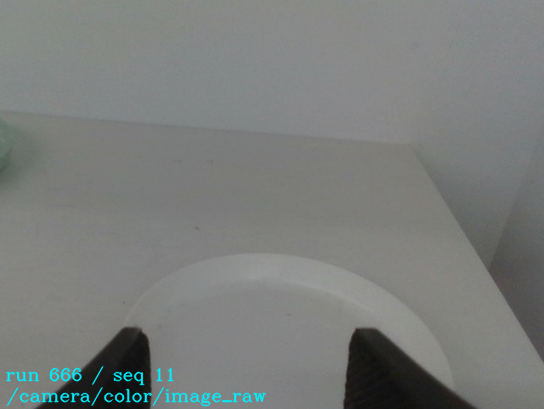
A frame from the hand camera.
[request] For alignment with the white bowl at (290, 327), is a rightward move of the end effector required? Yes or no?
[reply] yes
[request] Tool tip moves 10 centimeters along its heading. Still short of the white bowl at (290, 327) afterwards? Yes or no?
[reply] yes
